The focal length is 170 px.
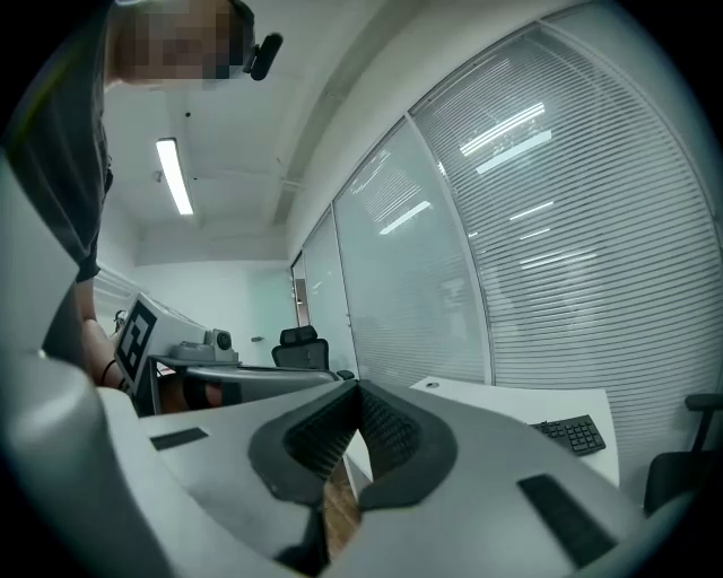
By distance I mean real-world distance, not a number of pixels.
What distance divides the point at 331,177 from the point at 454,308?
1.667 meters

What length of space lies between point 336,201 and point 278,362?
5.214ft

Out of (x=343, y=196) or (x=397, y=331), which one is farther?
(x=343, y=196)

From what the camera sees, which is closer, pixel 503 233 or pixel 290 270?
pixel 503 233

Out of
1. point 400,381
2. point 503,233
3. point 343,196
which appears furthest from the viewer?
point 343,196

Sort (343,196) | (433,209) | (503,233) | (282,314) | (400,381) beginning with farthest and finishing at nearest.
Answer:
(282,314)
(343,196)
(400,381)
(433,209)
(503,233)

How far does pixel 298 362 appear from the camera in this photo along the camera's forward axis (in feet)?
4.578

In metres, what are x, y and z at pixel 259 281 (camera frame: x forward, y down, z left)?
(2.730, -0.164, 1.814)

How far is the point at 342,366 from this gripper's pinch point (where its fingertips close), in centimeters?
168.7

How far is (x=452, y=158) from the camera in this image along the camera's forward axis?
645 millimetres

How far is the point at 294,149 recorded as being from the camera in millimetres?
1778

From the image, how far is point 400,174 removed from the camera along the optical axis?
0.916m

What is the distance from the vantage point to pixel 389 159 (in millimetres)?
973

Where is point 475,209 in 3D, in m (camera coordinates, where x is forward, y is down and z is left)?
(0.611, -0.349, -0.479)

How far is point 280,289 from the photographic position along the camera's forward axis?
287.6 centimetres

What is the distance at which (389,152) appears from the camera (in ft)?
3.163

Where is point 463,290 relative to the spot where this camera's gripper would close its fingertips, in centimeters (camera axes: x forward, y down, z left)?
(58.5, -5.4, -45.4)

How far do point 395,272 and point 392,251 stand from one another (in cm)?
13.6

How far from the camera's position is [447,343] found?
76.3 cm

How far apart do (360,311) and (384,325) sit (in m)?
0.274

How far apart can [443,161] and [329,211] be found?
4.061 feet

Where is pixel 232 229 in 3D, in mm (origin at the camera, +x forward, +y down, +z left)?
(2641, -1149, 2441)

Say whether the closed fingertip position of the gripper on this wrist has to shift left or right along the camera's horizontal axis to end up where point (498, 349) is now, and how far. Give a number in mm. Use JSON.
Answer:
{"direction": "right", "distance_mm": 561}

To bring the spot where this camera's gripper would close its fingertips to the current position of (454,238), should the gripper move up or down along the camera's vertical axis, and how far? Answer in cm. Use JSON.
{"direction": "up", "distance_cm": 29.1}

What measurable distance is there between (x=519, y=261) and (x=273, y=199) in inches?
127.57

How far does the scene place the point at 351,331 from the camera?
1.460 m

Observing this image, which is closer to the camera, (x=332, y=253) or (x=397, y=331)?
(x=397, y=331)
